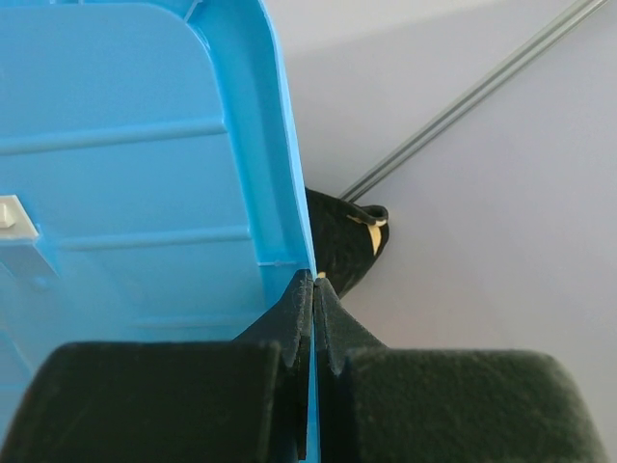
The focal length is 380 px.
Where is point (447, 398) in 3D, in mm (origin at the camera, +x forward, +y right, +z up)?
(32, 11, -14)

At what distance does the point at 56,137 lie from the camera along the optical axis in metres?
0.143

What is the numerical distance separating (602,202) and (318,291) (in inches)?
29.43

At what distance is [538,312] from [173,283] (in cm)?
74.8

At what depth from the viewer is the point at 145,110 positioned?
13.7cm

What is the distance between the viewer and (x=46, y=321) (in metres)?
0.175

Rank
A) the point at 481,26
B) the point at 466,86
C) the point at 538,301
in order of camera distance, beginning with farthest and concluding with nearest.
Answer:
the point at 466,86 > the point at 538,301 > the point at 481,26

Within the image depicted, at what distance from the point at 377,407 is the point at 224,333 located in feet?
0.506

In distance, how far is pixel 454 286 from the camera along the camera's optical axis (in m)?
0.806

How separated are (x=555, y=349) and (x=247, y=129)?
780 mm

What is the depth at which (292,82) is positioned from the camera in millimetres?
540

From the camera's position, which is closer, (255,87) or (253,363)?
(253,363)

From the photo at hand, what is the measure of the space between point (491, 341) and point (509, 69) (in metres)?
0.547

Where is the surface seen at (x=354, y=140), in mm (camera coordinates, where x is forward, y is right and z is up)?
(749, 79, 188)

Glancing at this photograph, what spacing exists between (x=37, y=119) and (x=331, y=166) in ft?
2.236

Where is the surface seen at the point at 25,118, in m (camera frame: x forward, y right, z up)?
(0.140, -0.109, 0.044)

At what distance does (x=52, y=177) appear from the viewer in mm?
151

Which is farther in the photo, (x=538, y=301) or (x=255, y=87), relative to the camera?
(x=538, y=301)

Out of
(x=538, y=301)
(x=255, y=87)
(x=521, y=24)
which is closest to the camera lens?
(x=255, y=87)

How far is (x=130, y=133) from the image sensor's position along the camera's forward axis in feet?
0.461

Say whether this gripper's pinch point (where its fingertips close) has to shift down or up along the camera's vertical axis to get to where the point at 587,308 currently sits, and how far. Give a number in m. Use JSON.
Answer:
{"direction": "down", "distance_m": 0.114}

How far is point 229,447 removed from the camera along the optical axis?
0.097ft

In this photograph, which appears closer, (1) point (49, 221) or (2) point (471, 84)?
(1) point (49, 221)

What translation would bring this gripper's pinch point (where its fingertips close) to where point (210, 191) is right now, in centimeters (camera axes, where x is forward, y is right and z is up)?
(-0.1, -4.0, 3.6)

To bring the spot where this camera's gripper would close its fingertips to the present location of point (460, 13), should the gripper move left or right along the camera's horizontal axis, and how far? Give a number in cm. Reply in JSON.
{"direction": "right", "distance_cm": 22.4}

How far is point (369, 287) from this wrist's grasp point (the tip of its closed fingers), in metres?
0.789

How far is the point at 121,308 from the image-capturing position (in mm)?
171
